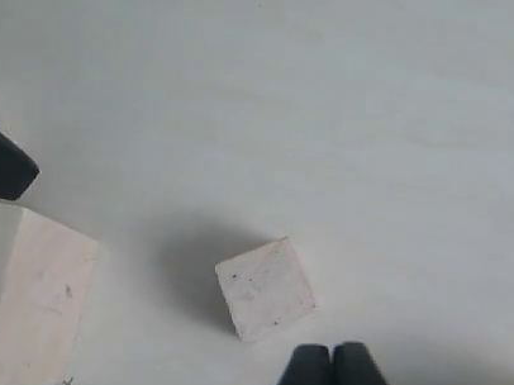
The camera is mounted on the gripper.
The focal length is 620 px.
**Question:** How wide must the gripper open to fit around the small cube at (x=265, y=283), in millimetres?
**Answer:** Close to 39 mm.

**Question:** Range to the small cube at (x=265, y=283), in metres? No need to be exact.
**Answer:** 0.30 m or so.

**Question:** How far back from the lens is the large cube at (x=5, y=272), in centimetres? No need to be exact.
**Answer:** Somewhere near 26 cm.

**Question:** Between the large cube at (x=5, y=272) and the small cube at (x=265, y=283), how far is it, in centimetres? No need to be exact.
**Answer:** The distance is about 11 cm.

